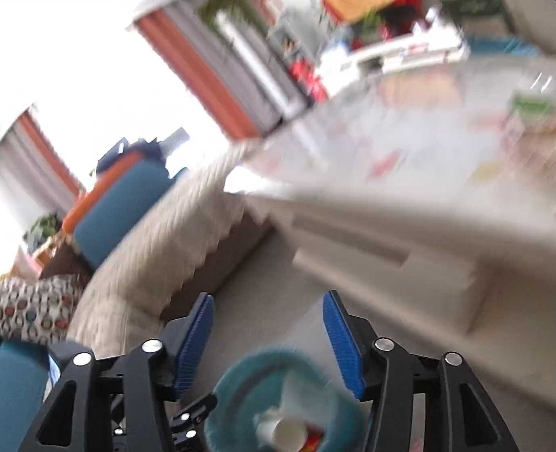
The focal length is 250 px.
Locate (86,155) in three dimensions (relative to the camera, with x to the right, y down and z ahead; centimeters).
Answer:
(-230.8, -89.3, 226.5)

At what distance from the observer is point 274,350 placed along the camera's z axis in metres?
0.398

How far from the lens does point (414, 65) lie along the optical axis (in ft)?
1.995

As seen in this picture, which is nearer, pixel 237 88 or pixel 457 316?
pixel 457 316

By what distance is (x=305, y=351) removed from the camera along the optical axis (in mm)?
655

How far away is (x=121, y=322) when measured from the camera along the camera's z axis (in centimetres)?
60.2

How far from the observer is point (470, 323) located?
1.122ft

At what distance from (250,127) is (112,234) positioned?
230.7 cm

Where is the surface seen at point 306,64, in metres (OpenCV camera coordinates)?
(0.334, -1.813, 2.357)

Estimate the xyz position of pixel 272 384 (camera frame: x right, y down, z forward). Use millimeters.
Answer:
(-9, 327, 441)

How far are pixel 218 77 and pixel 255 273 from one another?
2.698 metres

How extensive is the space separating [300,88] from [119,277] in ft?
9.688

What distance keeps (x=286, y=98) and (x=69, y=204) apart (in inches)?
113.84

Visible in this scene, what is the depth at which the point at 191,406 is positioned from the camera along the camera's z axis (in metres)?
0.170

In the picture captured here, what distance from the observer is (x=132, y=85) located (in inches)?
90.38

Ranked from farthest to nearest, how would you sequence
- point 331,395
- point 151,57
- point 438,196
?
point 151,57
point 331,395
point 438,196

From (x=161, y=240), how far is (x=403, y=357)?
902mm

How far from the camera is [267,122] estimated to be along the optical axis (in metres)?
3.101

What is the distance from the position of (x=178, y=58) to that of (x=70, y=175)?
186.4cm

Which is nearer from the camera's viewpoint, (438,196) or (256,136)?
(438,196)

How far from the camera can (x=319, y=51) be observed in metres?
2.205

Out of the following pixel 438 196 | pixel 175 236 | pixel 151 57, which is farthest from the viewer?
pixel 151 57

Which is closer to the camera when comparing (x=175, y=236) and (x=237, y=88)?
(x=175, y=236)
